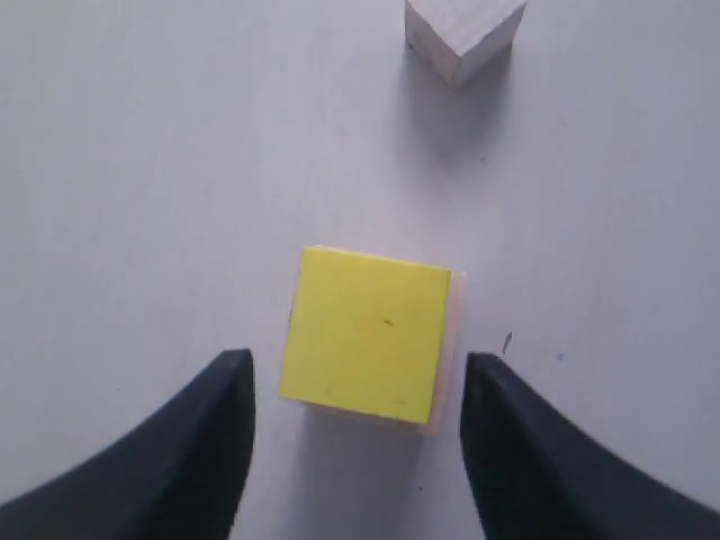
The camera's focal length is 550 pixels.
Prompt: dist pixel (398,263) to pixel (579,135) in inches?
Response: 7.8

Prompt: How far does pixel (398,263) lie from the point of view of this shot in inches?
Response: 8.5

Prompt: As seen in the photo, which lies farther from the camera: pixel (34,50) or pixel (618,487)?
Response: pixel (34,50)

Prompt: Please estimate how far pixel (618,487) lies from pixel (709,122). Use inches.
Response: 13.7

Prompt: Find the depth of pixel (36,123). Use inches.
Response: 15.2

